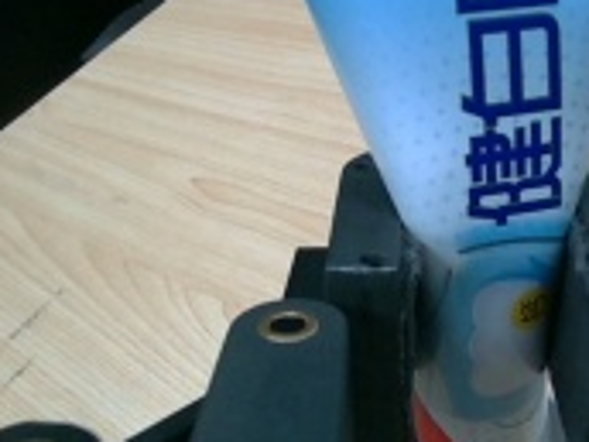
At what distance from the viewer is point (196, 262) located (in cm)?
34.6

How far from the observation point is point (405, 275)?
0.257ft

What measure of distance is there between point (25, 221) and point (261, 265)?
149 mm

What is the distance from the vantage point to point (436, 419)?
0.092 m

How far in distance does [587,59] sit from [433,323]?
3.5cm

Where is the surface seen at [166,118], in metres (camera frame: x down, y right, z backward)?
(-0.060, -0.072, -0.442)

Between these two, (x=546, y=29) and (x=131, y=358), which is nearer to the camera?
(x=546, y=29)

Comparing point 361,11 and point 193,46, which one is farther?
point 193,46

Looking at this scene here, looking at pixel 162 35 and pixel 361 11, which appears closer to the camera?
pixel 361 11

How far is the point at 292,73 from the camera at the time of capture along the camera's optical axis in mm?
435

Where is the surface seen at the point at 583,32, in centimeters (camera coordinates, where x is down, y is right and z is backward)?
(-1.8, 2.8, -6.8)

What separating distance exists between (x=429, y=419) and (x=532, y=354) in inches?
0.60

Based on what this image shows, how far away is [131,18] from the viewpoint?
1749mm

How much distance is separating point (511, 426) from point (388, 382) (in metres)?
0.022

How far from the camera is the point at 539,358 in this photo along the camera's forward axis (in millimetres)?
87

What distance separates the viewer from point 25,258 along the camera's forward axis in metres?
0.389

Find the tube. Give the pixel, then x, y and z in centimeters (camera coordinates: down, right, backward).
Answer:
(491, 94), at (-1.3, 2.0, -7.2)

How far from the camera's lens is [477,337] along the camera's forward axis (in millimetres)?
85
